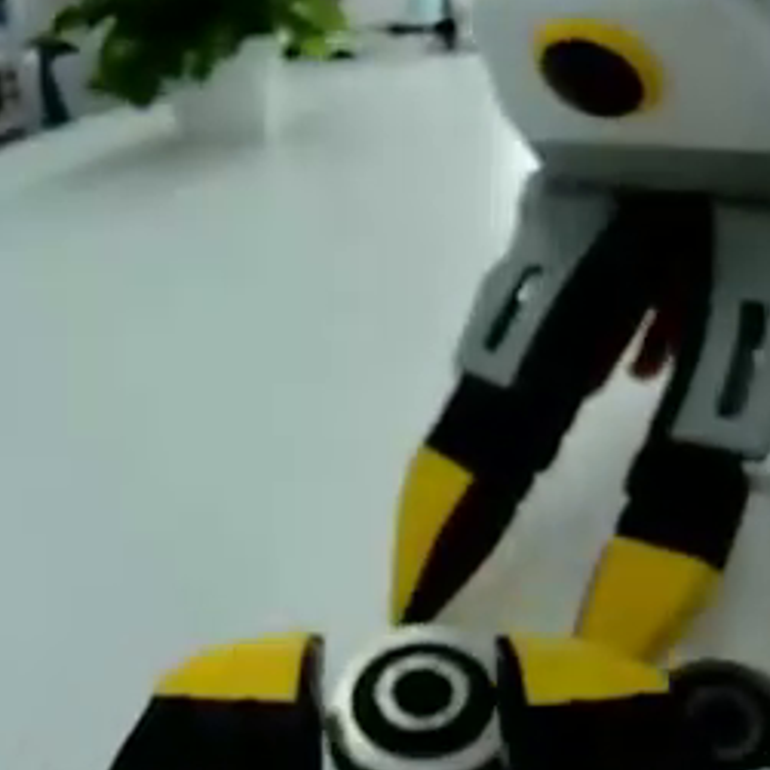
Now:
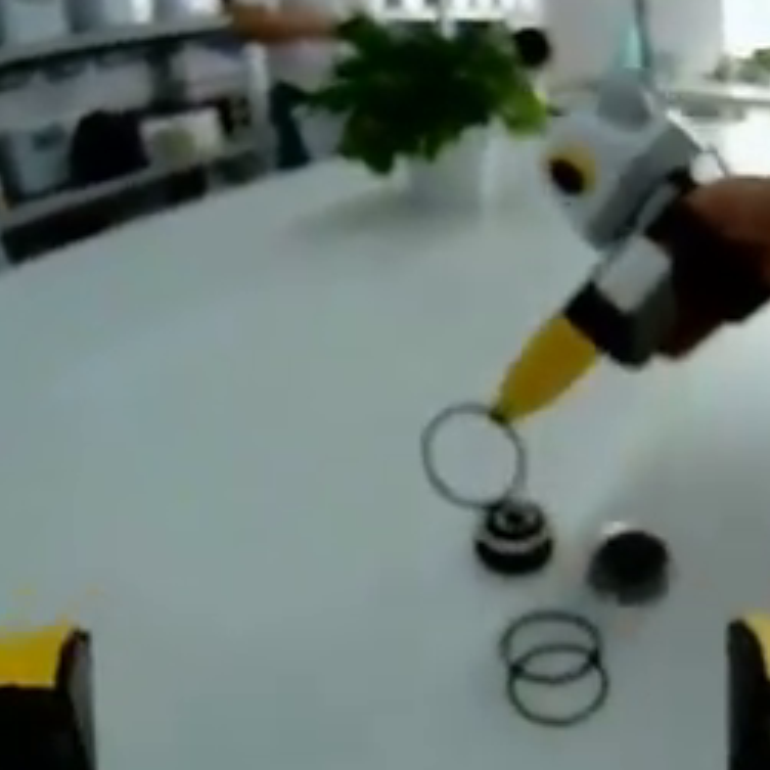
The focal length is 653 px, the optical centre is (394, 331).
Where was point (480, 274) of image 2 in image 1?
[271, 211]
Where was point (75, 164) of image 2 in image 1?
out of view
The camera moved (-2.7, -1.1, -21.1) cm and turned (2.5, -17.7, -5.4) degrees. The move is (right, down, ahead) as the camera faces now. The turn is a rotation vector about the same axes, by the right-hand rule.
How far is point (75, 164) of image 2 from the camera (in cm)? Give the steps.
Match in image 1: out of view, so can't triangulate
Depth by eye ≈ 216.9 cm
